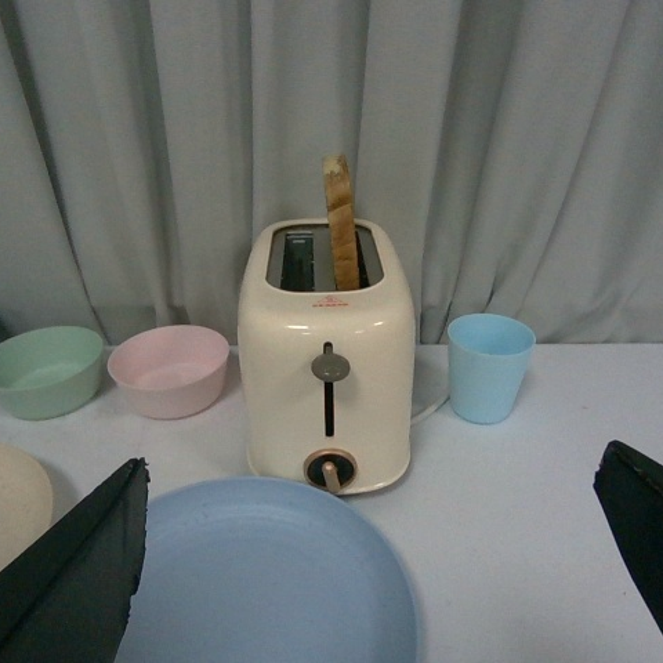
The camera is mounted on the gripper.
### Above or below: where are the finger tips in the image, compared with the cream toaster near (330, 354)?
below

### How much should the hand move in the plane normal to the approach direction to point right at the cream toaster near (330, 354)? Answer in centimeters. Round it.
right 1 cm; down 11 cm

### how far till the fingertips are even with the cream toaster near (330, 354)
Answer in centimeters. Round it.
22 cm

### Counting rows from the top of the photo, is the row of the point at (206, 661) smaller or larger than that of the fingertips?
larger

